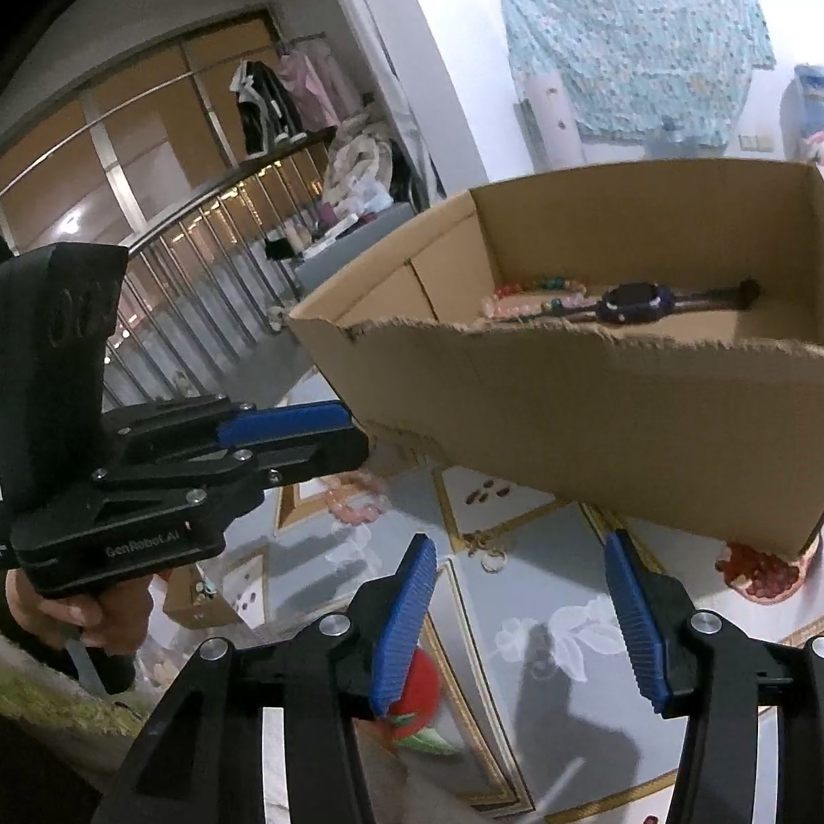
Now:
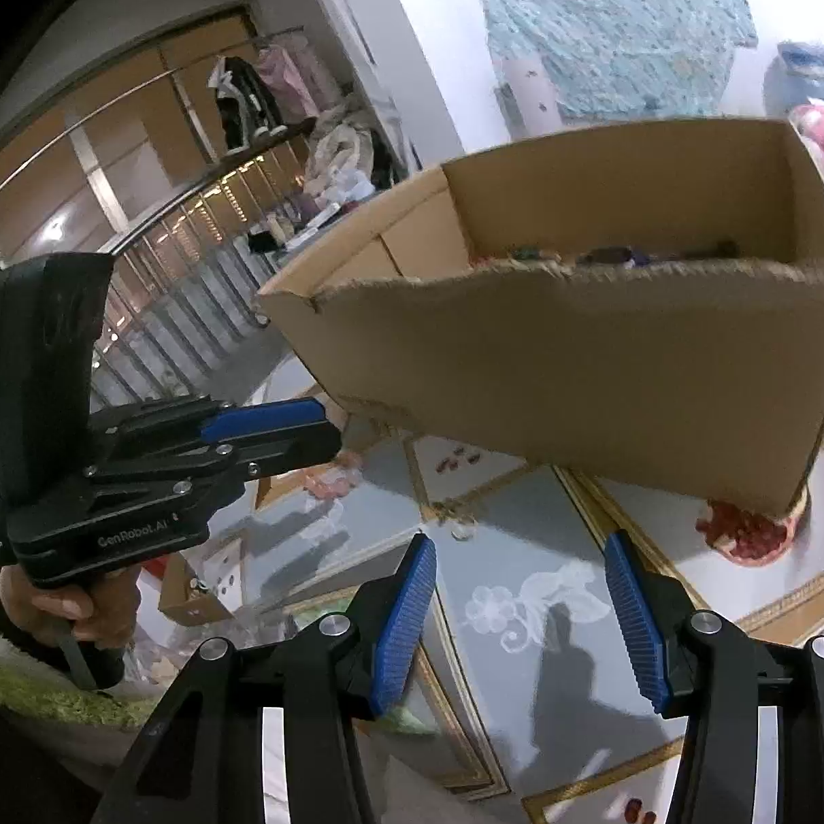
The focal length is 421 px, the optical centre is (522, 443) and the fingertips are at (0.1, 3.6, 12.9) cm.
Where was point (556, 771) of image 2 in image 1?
[579, 791]
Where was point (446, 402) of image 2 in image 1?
[480, 438]
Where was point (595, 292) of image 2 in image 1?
[640, 357]
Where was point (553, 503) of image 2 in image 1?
[581, 539]
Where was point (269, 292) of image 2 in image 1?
[300, 316]
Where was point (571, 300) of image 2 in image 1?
[617, 362]
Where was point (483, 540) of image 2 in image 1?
[513, 573]
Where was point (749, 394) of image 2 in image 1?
[775, 453]
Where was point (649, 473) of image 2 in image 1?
[672, 514]
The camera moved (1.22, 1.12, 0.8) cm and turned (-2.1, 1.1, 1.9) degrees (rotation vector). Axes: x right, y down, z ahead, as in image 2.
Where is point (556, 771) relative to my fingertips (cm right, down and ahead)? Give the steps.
In image 1: (579, 791)
Lens distortion: too large to triangulate
Depth by eye ≈ 12.3 cm
Right of the camera ≈ 1.3 cm
Down from the camera ≈ 12.5 cm
Offset = (right, down, depth) − fingertips = (1.3, 12.5, 12.3) − (0.1, 3.6, 12.9) = (1.2, 8.9, -0.6) cm
Between the fingers? no
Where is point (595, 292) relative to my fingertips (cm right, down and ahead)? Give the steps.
In image 1: (640, 357)
Lens distortion: too large to triangulate
Depth by eye ≈ 11.1 cm
Right of the camera ≈ 2.0 cm
Down from the camera ≈ -4.2 cm
Offset = (right, down, depth) − fingertips = (2.0, -4.2, 11.1) − (0.1, 3.6, 12.9) = (1.9, -7.8, -1.8) cm
Between the fingers? no
